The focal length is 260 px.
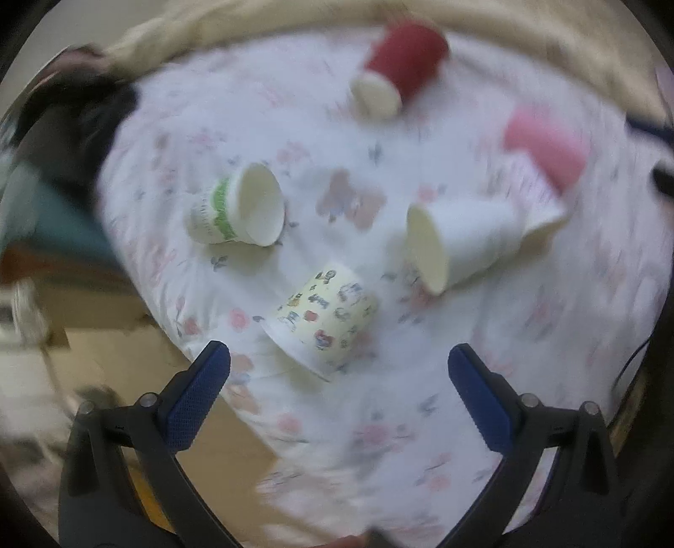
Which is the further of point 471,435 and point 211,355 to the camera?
point 471,435

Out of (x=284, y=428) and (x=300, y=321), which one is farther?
(x=284, y=428)

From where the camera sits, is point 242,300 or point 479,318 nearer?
point 479,318

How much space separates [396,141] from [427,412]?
23.1 cm

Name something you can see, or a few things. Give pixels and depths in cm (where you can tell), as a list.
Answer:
- green-banded cup [236,211]
- pink cup [548,143]
- cartoon-print cup [324,321]: 15.0 cm
- plain white cup [459,245]: 12.9 cm
- red ribbed cup [400,63]: 18.2 cm
- floor [84,358]

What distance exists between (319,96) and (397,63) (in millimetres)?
92

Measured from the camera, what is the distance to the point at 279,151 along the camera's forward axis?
0.743 feet

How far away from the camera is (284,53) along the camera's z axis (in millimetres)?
255

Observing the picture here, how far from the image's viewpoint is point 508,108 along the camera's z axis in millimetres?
200

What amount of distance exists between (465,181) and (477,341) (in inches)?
5.26

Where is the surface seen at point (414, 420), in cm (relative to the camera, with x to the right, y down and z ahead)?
(5.8, 11.5, 16.9)

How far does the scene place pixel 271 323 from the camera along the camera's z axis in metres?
0.15

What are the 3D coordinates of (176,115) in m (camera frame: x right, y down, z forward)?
(-0.225, -0.215, 0.259)

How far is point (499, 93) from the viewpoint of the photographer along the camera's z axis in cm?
20.5

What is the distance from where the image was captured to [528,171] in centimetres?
13.8

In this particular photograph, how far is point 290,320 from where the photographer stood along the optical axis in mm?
147

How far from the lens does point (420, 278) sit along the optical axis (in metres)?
0.19

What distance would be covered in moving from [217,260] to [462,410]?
24.1cm
